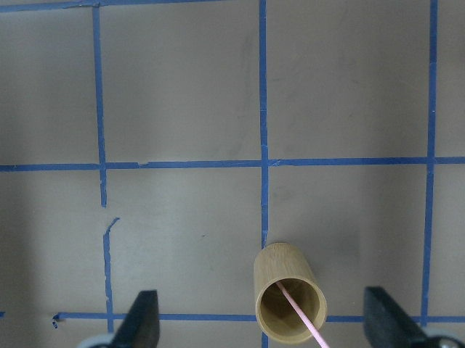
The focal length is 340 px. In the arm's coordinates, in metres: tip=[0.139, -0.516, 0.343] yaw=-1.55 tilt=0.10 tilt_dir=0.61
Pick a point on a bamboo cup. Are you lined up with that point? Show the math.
Bamboo cup: at (281, 262)
Where the gripper would land: (256, 206)
Error right in the picture ≈ 0.030 m
Error up in the picture ≈ -0.060 m
Picture right, in the arm's axes = (cos(yaw), sin(yaw)) = (cos(-1.55), sin(-1.55)) = (0.021, -1.000)
Picture up, in the arm's axes = (-sin(yaw), cos(yaw)) = (1.000, 0.021)
Move = error right · picture right + error up · picture up = 0.030 · (0.021, -1.000) + (-0.060) · (1.000, 0.021) = (-0.059, -0.031) m
Goal = tip + move = (0.139, -0.516) + (-0.059, -0.031) = (0.080, -0.547) m
Distance to move = √((-0.059)² + (-0.031)²) = 0.067 m
Lined up (within 0.02 m)? 0.067 ≥ 0.02, so no
